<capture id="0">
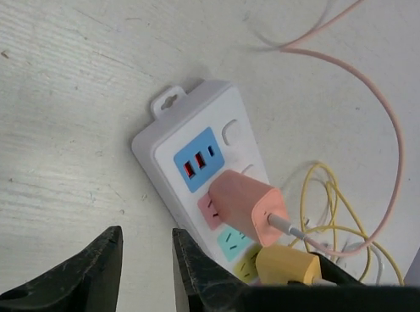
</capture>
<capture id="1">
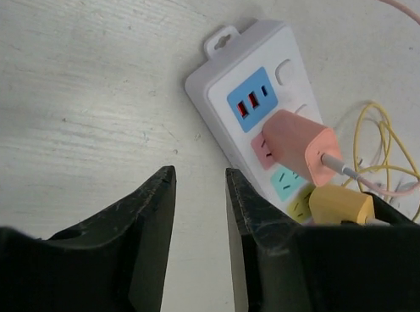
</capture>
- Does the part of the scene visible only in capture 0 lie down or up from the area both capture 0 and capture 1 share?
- up
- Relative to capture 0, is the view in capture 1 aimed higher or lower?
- lower
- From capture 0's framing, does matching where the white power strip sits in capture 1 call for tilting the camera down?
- yes
